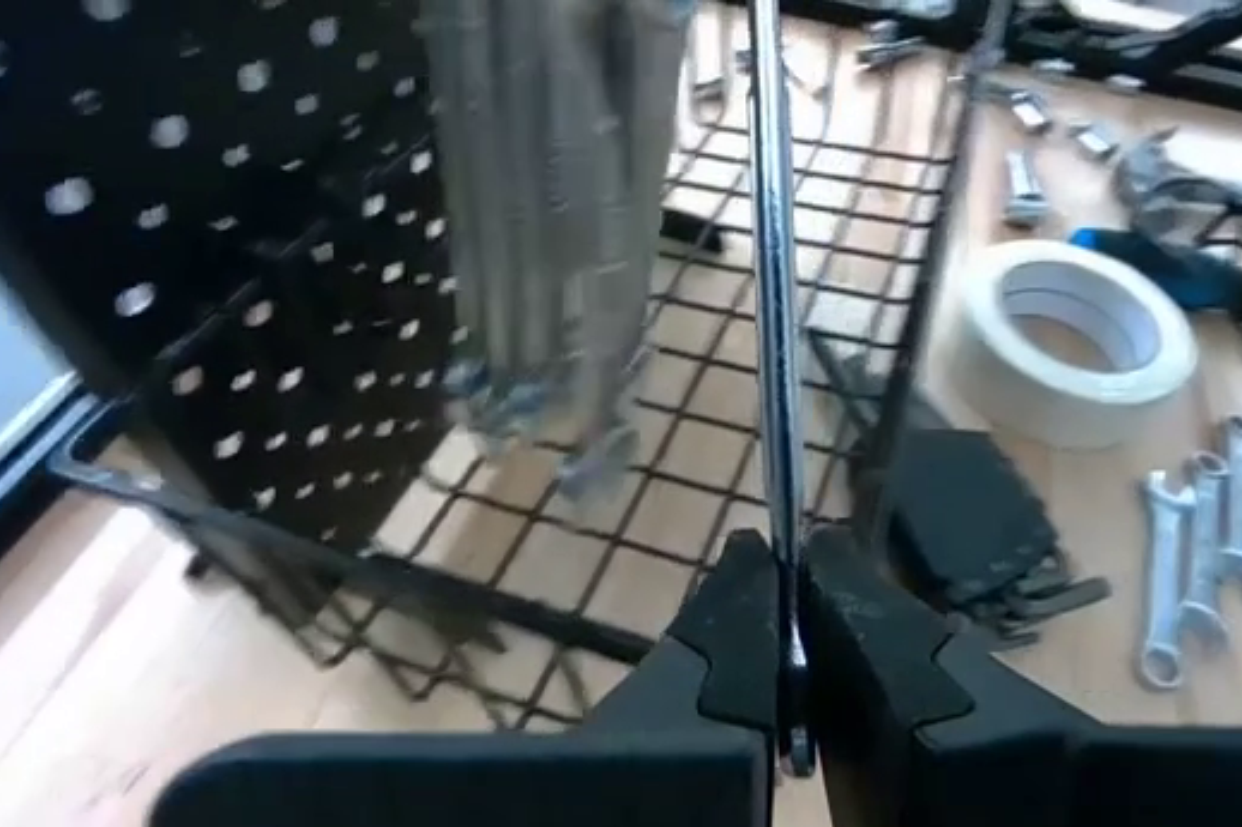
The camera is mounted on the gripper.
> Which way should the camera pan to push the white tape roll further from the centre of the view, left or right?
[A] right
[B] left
B
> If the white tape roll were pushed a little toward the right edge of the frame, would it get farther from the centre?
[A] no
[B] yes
B
